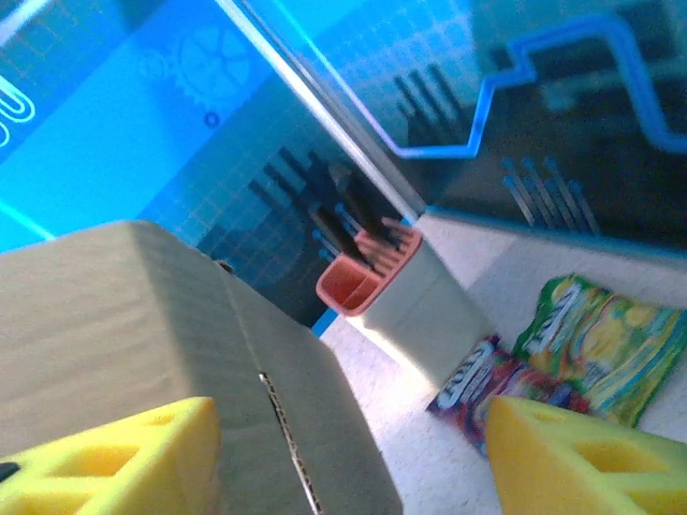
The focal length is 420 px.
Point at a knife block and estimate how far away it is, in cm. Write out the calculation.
Pixel: (406, 305)
Edges: (373, 340), (443, 263)
Size in pixels = sqrt((443 - 373)^2 + (340 - 263)^2) = 104 px
Real size ≈ 12.1 cm
Depth = focal length * real size / size in pixels = 420 * 12.1 / 104 = 48.9 cm
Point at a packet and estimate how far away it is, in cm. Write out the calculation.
Pixel: (612, 343)
Edges: (537, 312), (666, 375)
Size in pixels = sqrt((666 - 537)^2 + (375 - 312)^2) = 144 px
Real size ≈ 15.1 cm
Depth = focal length * real size / size in pixels = 420 * 15.1 / 144 = 44.0 cm
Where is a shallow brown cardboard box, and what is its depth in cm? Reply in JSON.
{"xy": [122, 324], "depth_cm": 12.2}
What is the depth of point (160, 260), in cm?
14.2
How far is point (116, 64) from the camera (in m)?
0.669
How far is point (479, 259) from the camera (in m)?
0.693
